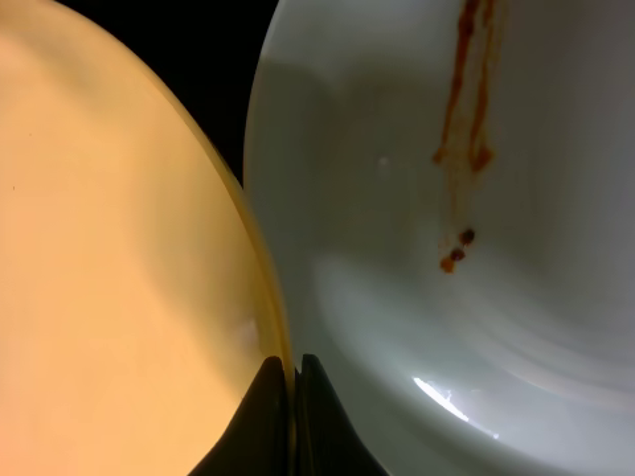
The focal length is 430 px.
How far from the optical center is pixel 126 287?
12.6cm

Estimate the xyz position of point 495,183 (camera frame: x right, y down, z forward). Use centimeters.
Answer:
(4.3, -1.4, 10.9)

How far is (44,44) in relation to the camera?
0.380ft

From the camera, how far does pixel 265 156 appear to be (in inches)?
4.33

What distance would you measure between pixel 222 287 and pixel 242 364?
2.2cm

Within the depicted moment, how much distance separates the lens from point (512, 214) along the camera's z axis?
109mm

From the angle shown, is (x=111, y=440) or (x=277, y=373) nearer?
(x=277, y=373)

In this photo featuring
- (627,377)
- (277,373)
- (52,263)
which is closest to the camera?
(277,373)

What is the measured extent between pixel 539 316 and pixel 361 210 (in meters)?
0.051

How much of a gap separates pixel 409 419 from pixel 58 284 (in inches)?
4.45

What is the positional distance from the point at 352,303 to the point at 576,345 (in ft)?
0.181

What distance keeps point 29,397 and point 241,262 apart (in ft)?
0.310

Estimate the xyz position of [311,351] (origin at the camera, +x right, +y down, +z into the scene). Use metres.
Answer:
(-0.002, 0.031, 0.117)

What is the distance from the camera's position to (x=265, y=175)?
111 millimetres

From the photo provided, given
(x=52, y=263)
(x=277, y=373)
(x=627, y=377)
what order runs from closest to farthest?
(x=277, y=373) < (x=627, y=377) < (x=52, y=263)

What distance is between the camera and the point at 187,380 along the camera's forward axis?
12.4 cm

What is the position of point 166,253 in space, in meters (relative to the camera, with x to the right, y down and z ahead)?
(-0.043, 0.004, 0.120)

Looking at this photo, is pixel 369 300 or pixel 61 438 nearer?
pixel 369 300

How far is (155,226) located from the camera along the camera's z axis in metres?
0.119

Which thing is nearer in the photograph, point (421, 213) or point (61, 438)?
point (421, 213)

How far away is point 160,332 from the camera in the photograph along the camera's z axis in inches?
4.93

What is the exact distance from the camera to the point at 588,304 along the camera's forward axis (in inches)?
4.23

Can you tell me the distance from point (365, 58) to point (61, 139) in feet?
0.295
